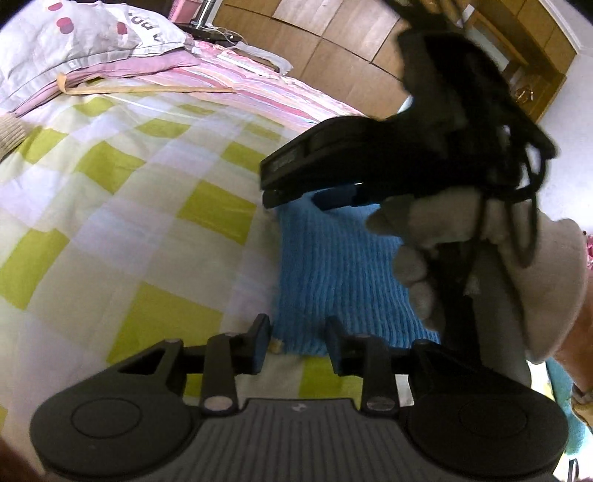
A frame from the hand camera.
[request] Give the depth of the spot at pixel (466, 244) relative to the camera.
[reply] Approximately 105 mm.
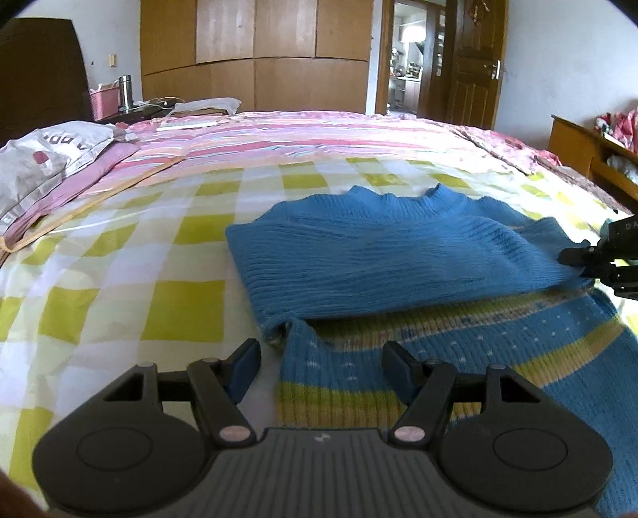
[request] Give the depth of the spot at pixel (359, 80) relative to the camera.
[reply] Approximately 1857 mm.
